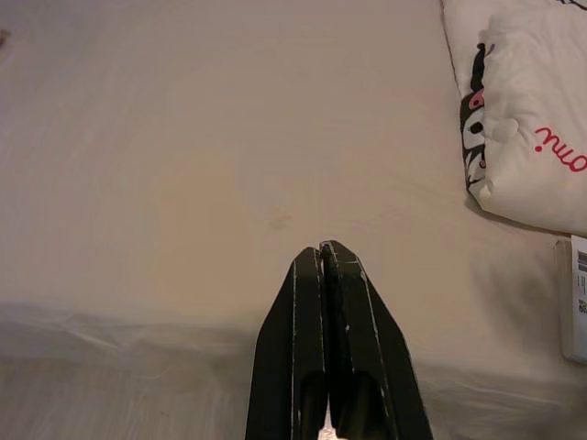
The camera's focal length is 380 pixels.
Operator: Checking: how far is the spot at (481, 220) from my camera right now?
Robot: 469 millimeters.
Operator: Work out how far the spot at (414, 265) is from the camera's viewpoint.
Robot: 440 millimeters.
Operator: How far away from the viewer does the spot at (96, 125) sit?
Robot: 576 millimeters.
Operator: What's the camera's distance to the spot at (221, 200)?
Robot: 489 millimeters.
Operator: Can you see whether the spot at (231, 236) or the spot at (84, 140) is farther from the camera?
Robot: The spot at (84, 140).
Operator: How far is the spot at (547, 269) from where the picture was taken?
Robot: 439 millimeters.
